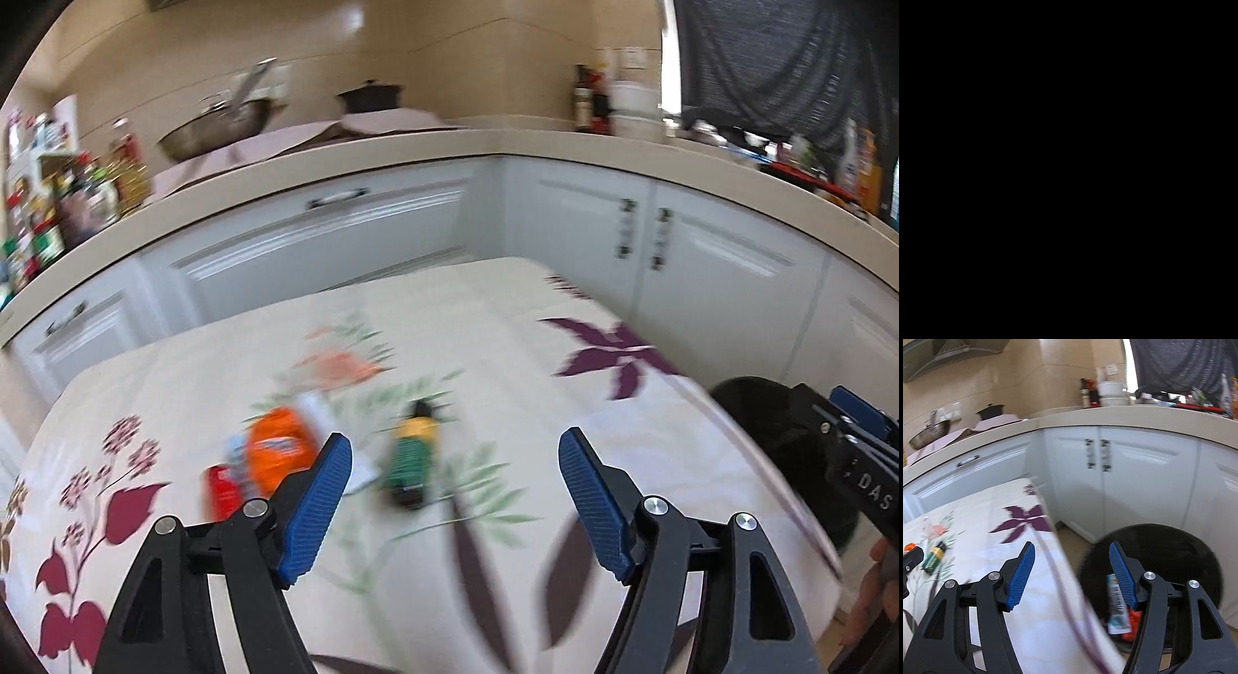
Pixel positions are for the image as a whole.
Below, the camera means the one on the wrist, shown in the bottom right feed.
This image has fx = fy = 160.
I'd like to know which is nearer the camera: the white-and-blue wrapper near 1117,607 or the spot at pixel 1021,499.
The white-and-blue wrapper near 1117,607.
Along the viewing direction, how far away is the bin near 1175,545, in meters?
0.292 meters.
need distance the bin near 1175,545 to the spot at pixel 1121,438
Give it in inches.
13.9 inches.
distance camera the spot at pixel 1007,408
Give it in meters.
1.052 meters.
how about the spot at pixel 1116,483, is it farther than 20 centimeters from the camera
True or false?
True.
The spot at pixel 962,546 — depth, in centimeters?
23.2 centimeters.
